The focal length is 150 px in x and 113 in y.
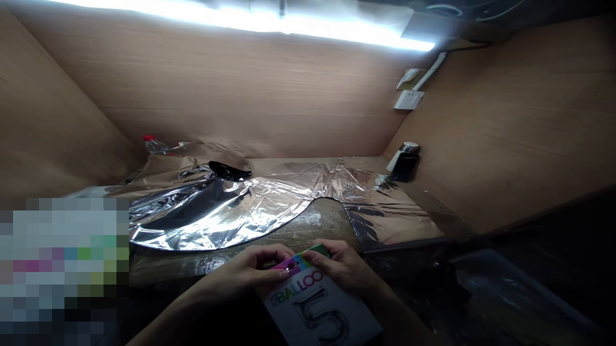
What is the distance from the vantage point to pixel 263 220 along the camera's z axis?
45.2 cm

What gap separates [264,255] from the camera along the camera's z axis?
0.858 feet

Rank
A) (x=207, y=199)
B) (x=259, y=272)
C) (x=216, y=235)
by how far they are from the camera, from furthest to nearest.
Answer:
(x=207, y=199) → (x=216, y=235) → (x=259, y=272)

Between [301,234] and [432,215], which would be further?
[432,215]

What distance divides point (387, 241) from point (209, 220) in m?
0.51

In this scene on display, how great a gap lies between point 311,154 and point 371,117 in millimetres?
369

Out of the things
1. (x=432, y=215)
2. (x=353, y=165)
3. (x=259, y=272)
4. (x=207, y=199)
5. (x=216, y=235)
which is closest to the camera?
(x=259, y=272)

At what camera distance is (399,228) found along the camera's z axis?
46.6cm

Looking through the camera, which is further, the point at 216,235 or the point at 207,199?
the point at 207,199

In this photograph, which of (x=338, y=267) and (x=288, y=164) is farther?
(x=288, y=164)

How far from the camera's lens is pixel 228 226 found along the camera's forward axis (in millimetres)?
424

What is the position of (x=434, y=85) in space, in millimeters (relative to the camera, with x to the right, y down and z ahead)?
(462, -435, 568)

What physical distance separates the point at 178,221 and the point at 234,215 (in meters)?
0.14

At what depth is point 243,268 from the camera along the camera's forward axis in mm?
232

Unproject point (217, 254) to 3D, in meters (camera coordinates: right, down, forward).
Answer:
(-0.225, 0.264, 0.363)

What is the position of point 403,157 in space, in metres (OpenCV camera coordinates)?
(0.403, -0.083, 0.663)

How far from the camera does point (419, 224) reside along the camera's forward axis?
1.575 feet

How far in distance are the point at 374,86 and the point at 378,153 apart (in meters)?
0.46

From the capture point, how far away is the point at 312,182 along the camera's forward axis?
0.62 m

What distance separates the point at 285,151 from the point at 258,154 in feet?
0.45

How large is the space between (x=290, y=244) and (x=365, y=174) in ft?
1.66

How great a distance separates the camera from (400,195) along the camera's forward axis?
0.60 m

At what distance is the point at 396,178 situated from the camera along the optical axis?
0.67 m
